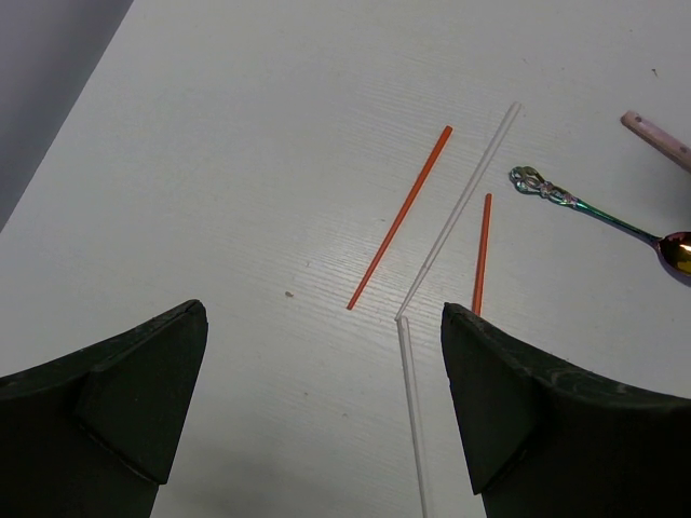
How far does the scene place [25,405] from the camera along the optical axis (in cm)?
6.5

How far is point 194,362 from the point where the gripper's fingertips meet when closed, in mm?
45

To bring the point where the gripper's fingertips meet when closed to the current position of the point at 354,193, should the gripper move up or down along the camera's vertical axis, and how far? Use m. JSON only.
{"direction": "up", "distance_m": 0.077}

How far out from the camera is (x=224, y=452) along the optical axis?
1.043 feet

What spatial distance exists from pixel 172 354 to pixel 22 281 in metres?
0.315

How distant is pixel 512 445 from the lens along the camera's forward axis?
3.42 inches

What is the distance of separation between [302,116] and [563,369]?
1.145ft

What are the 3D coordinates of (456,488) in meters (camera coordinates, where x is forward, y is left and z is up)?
(0.313, -0.089, -0.168)

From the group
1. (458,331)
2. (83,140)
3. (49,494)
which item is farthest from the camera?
(83,140)

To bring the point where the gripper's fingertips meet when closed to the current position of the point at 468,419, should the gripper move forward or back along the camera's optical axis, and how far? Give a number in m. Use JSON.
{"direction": "back", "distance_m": 0.032}

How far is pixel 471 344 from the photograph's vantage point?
11.4 cm

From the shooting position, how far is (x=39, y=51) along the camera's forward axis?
383 millimetres

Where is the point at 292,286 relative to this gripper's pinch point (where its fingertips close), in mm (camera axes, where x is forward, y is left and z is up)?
(200, 32, -2)

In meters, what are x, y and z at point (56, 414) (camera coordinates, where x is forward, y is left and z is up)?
(0.072, 0.048, -0.026)

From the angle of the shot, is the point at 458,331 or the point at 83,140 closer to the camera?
the point at 458,331

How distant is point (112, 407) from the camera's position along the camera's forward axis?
0.089 m

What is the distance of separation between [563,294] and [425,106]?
205mm

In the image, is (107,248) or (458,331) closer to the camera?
(458,331)

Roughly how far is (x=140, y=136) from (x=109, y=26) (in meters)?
0.141

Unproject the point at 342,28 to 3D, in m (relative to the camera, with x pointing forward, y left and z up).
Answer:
(0.412, -0.005, 0.230)

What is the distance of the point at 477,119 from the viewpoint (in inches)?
15.30

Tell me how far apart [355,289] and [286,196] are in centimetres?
10.1

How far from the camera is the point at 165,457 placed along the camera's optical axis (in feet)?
0.381

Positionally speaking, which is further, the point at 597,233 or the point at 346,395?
the point at 597,233

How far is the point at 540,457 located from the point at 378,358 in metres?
0.264

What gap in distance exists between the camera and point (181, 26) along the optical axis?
41.1cm

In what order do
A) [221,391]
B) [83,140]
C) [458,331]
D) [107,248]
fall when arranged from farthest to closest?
[83,140] > [107,248] > [221,391] > [458,331]
